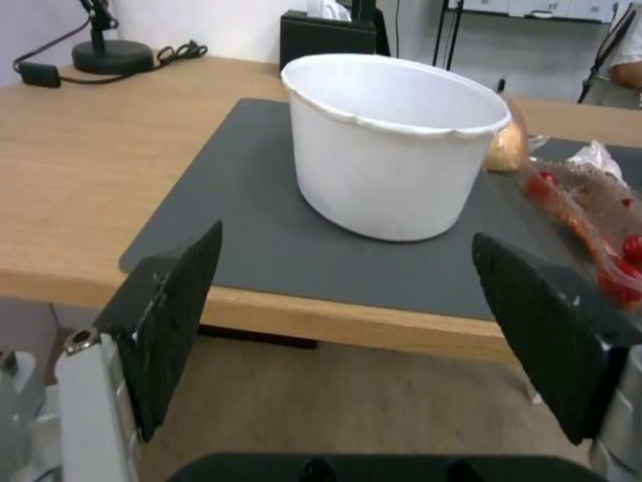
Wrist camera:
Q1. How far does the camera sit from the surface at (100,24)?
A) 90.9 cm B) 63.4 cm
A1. B)

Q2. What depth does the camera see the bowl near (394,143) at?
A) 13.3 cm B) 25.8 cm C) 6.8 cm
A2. B)

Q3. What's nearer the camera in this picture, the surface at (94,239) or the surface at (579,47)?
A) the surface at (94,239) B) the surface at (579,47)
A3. A)

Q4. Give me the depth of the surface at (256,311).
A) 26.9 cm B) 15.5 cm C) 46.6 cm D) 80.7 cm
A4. A)

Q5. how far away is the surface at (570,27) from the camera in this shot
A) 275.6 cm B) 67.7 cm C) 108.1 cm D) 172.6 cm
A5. A)

